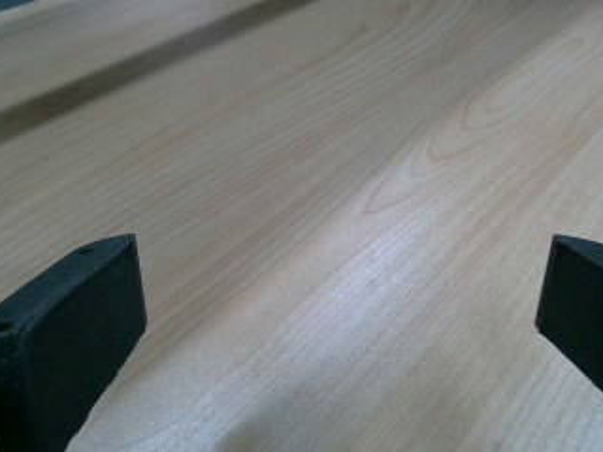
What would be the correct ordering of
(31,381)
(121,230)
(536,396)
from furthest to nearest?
(121,230)
(536,396)
(31,381)

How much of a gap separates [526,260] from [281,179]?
0.336ft

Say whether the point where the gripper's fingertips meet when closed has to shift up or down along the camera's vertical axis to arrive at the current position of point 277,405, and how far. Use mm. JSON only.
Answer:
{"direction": "down", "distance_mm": 44}

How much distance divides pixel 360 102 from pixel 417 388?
15.7cm

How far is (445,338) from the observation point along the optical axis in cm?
12.6

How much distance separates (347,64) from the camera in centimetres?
25.6

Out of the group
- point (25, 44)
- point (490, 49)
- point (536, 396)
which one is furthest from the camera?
point (25, 44)

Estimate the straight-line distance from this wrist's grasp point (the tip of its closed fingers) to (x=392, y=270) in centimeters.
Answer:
4.0

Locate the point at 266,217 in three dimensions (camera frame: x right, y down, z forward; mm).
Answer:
(-14, -3, 169)

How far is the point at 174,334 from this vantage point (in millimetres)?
135

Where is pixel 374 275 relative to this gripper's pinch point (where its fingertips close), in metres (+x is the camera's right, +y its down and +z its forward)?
(0.017, 0.010, 0.030)

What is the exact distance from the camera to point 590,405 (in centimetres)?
10.9

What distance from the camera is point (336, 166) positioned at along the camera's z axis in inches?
7.41

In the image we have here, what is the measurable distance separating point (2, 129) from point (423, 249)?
0.825 feet

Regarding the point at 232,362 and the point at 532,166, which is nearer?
the point at 232,362

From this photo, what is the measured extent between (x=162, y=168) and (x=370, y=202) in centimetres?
10.2

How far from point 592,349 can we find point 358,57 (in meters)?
0.226

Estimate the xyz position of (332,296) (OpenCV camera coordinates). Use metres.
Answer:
(0.011, 0.024, 0.140)

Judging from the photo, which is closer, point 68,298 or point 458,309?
point 68,298

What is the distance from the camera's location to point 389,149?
0.193 m

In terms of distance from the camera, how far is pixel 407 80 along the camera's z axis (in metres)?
0.236

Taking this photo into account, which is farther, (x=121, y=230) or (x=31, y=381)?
(x=121, y=230)

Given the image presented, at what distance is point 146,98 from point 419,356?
217 millimetres

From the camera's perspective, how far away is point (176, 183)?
191mm

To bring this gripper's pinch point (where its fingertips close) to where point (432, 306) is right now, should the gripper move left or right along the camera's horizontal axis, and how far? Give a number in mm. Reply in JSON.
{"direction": "right", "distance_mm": 34}

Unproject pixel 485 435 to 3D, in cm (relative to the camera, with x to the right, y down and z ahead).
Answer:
(4.8, 5.5, 10.6)

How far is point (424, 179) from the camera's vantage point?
176mm
